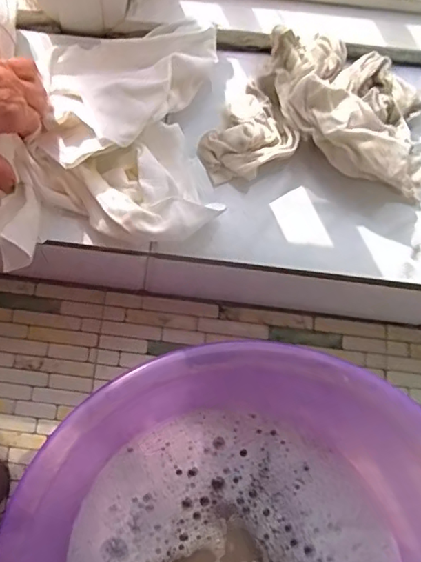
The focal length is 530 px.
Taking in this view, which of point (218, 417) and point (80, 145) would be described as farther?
point (218, 417)

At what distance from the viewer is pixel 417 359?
59.7 cm

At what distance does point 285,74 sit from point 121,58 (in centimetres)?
14.3

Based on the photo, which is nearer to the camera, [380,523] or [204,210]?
[204,210]

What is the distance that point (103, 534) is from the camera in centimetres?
47.6

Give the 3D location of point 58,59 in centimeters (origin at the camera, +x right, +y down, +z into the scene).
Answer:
(-13.5, -19.4, 45.7)

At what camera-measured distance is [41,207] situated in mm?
437

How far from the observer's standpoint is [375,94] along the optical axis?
1.499ft

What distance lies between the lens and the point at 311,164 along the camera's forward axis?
0.499m

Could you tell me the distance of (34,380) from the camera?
0.530 metres

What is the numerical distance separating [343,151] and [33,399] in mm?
373

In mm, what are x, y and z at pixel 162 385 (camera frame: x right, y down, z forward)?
(-41, 84, 428)

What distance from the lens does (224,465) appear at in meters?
0.512

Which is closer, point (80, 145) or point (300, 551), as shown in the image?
point (80, 145)

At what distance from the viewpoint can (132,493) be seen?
489mm

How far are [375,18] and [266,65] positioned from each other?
11.6 centimetres

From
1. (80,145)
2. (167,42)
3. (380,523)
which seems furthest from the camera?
(380,523)

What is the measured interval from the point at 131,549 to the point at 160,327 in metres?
0.216

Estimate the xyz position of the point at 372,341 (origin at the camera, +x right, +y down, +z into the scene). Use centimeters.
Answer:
(16.5, 6.5, 59.3)

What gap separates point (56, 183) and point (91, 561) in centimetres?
34.3

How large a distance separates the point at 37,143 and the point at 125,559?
1.239 feet

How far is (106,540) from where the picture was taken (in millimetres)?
475

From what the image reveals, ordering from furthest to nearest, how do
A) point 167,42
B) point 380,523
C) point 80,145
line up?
point 380,523
point 167,42
point 80,145
